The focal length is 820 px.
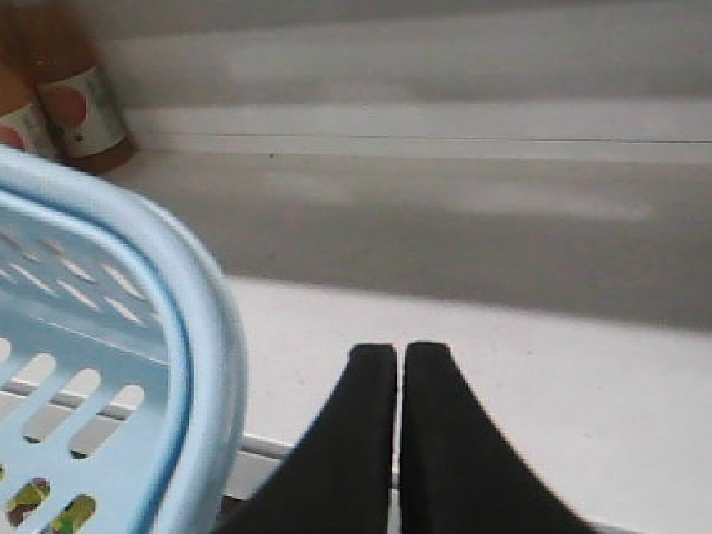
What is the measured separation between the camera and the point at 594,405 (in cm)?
41.0

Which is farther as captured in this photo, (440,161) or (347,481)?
(440,161)

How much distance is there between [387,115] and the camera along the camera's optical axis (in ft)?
2.34

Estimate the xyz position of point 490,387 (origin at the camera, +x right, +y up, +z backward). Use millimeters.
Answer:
(72, -64, -442)

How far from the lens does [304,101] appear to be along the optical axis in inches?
29.74

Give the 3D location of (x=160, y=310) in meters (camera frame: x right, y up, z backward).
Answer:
(-0.034, -0.007, -0.146)

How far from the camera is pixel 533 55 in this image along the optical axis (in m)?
0.61

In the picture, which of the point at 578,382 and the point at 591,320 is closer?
the point at 578,382

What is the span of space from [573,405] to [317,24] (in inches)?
16.63

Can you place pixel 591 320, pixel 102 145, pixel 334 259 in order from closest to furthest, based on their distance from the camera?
pixel 591 320
pixel 334 259
pixel 102 145

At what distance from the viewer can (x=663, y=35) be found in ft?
1.80

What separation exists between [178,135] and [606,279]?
1.729ft

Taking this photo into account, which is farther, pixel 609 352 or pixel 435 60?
pixel 435 60

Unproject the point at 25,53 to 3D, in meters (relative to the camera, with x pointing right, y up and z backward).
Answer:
(-0.312, 0.203, -0.782)

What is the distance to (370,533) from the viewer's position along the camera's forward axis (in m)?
0.07

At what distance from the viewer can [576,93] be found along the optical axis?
608 millimetres

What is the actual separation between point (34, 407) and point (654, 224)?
16.90 inches

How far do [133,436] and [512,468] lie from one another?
5.68 inches

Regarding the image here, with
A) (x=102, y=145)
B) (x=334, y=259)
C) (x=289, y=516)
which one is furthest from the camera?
(x=102, y=145)

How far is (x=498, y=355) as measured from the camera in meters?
0.46

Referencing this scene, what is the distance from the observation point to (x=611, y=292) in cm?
48.7

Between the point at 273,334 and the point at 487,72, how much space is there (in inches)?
10.69

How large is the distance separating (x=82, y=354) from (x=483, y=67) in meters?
0.48
